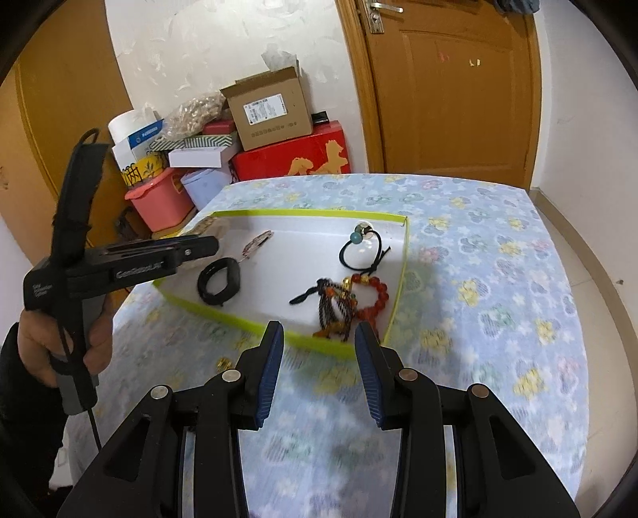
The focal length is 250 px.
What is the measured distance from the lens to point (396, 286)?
0.22 meters

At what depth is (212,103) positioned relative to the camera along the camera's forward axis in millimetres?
586

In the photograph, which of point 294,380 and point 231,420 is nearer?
point 231,420

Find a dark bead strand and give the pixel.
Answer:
[335, 309]

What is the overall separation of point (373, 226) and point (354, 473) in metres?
0.23

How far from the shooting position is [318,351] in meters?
0.19

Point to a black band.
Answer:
(219, 281)

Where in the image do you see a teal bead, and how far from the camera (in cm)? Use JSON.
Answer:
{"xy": [356, 237], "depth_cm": 26.5}

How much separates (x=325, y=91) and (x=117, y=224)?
91.4 cm

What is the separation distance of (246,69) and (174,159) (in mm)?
433

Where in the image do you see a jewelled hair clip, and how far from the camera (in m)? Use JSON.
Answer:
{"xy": [257, 243], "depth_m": 0.304}

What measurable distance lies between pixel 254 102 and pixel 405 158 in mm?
618

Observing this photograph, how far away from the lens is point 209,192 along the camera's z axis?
756 mm

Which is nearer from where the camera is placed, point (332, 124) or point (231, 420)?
point (231, 420)

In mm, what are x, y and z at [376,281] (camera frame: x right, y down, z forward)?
(53, 13, 219)

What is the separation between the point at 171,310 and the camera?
10.42 inches

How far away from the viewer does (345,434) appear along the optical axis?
142 mm

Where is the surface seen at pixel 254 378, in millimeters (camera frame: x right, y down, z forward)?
(-22, 39, 77)

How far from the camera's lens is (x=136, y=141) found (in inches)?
24.43

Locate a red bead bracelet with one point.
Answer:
(373,297)

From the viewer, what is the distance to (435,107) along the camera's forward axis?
2.337ft
